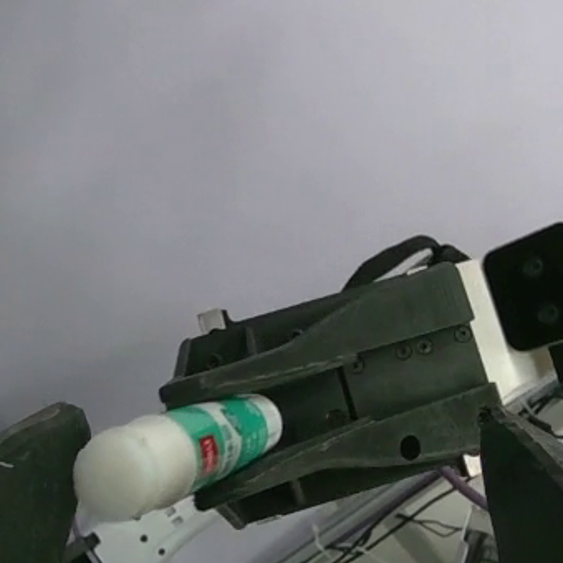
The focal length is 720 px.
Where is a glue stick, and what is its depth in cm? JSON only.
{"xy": [154, 457], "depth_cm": 12.9}
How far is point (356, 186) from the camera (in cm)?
80.0
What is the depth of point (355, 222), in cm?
81.5
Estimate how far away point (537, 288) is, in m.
0.264
